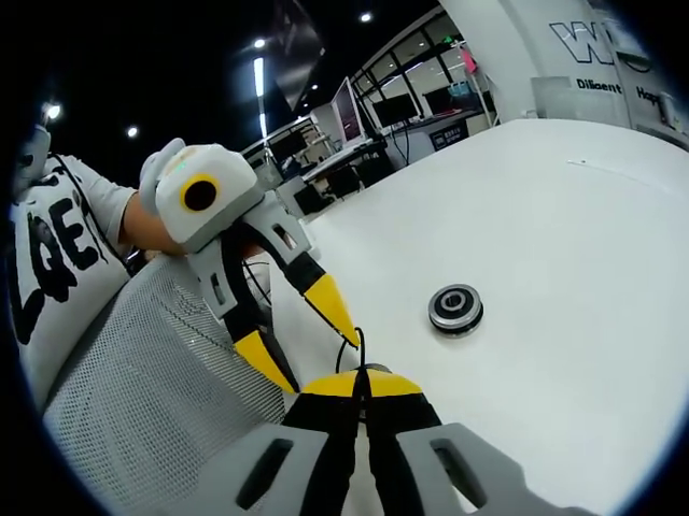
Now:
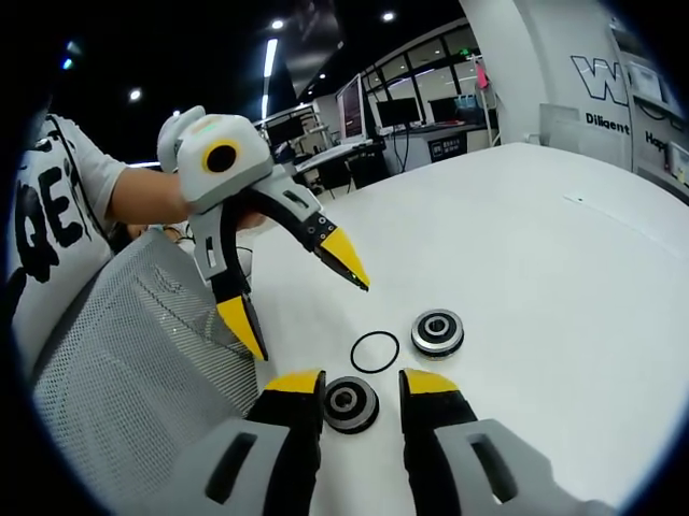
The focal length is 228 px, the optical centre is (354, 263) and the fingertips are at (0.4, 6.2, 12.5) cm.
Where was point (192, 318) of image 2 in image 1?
[216, 334]
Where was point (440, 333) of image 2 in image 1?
[458, 308]
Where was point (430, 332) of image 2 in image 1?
[447, 309]
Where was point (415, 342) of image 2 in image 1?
[432, 321]
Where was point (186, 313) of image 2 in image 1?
[210, 329]
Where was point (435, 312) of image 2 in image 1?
[450, 288]
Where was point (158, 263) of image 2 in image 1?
[176, 283]
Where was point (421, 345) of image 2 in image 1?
[439, 323]
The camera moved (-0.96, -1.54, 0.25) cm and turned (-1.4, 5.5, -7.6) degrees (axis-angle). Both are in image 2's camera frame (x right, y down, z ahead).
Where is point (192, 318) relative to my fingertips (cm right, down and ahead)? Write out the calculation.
Match in image 1: (216, 334)
Lens distortion: too large to triangulate
Estimated depth ≈ 20.7 cm
Right of the camera ≈ -18.5 cm
Down from the camera ≈ 6.3 cm
From the fingertips = (right, down, depth) - fingertips = (-18.5, 6.3, 20.7) - (0.4, 6.2, 12.5) = (-18.9, 0.1, 8.2) cm
Is that point where the fingertips would close? no
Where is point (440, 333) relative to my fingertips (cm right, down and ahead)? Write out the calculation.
Match in image 1: (458, 308)
Lens distortion: too large to triangulate
Estimated depth ≈ 15.7 cm
Right of the camera ≈ 6.5 cm
Down from the camera ≈ 5.3 cm
From the fingertips = (right, down, depth) - fingertips = (6.5, 5.3, 15.7) - (0.4, 6.2, 12.5) = (6.1, -0.9, 3.2) cm
Is that point where the fingertips would close? no
